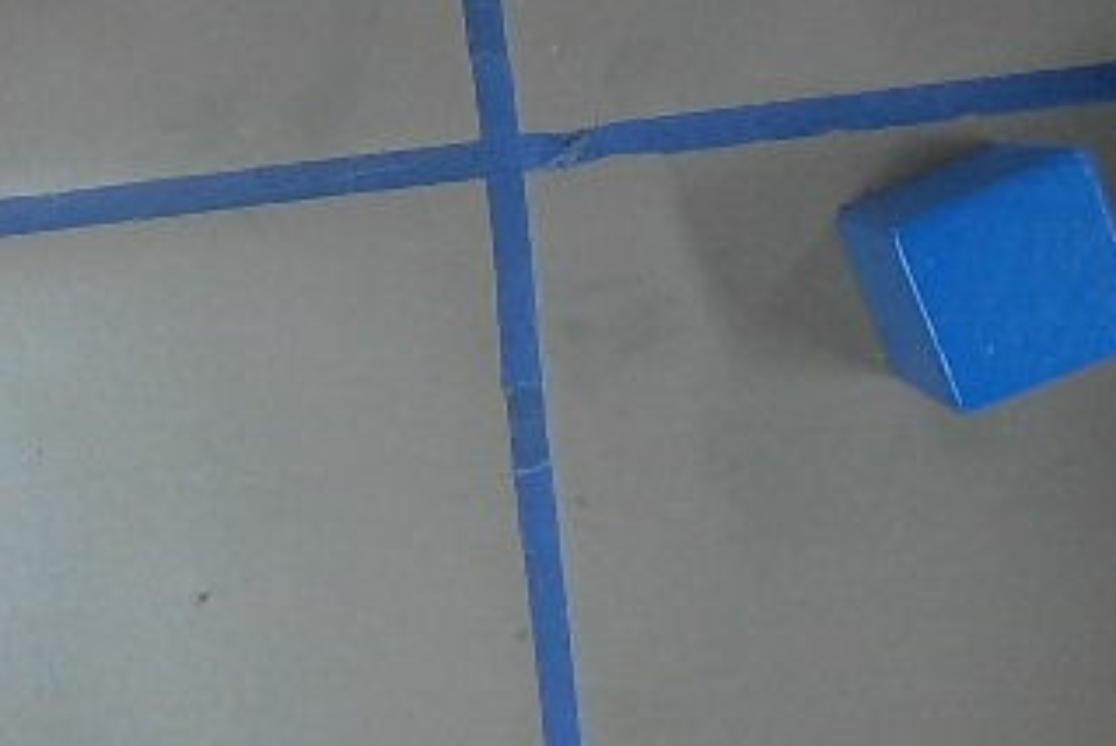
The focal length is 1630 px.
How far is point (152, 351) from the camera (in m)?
0.43
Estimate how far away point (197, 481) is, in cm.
44.0
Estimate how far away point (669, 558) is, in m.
0.44
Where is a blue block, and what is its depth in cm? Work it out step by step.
Location: (991, 264)
Opposite edges: (877, 321), (1114, 226)
Apparent size = √((1114 - 877)² + (321 - 226)²) = 255 px
Physical size ≈ 6.0 cm
Depth = focal length · physical size / apparent size = 1630 · 6.0 / 255 = 38.4 cm
